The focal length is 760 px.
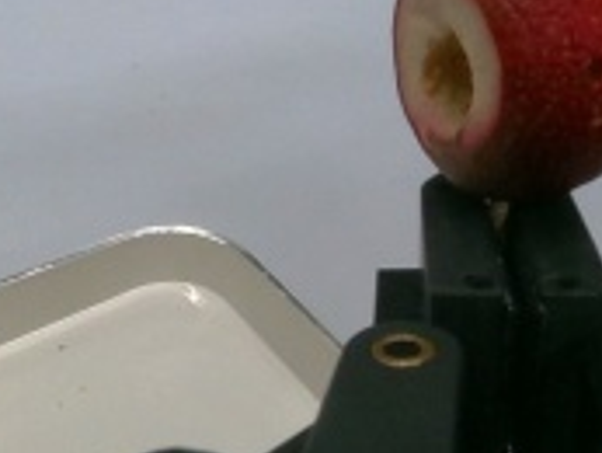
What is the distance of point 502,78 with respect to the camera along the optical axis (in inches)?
3.10

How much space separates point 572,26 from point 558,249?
2.5cm

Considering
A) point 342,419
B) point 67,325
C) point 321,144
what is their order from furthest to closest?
point 321,144, point 67,325, point 342,419

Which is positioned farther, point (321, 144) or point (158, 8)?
point (158, 8)

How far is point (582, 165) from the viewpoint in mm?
84

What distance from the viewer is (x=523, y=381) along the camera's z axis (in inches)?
3.15

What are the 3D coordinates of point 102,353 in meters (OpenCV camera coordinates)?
(-0.058, 0.037, 0.237)

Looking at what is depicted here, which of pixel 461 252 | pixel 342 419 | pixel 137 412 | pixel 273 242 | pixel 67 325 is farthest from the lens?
pixel 273 242

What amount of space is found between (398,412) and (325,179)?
0.840 ft

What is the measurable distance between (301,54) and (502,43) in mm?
325

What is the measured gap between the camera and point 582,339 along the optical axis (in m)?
0.075

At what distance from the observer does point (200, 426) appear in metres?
0.221

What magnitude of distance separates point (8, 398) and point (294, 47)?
0.239 meters

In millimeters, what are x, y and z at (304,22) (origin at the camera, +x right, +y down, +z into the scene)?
(3, -114, 423)

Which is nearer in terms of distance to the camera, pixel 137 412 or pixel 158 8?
pixel 137 412

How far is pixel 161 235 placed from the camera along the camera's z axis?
25.5 centimetres

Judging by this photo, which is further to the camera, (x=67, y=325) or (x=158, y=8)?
(x=158, y=8)

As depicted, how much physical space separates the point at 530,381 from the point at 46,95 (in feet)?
0.989

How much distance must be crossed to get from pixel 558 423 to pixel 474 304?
0.015 metres

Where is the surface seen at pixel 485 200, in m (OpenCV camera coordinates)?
(0.024, -0.003, 0.095)

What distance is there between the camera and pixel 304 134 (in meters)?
0.340

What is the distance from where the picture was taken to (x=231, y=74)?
370 millimetres

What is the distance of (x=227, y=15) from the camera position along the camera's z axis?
0.418 meters
